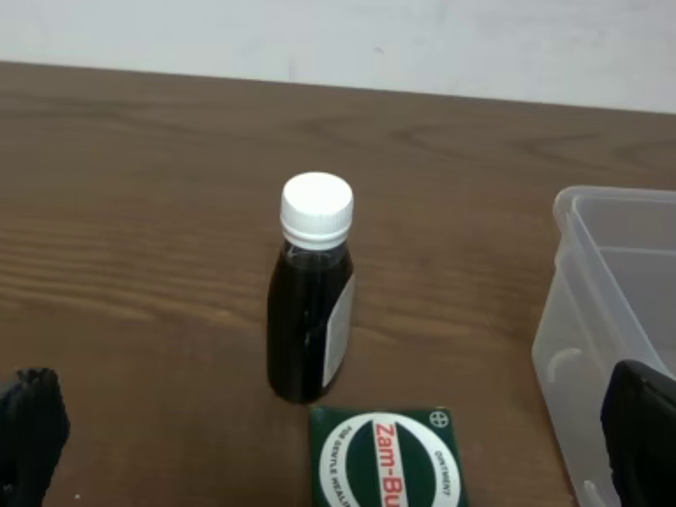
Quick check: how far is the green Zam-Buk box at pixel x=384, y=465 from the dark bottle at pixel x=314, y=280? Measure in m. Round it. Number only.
0.08
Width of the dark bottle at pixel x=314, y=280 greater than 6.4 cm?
No
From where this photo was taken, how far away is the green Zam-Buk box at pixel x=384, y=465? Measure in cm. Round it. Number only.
23
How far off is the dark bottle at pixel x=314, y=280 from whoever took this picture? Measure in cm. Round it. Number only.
24
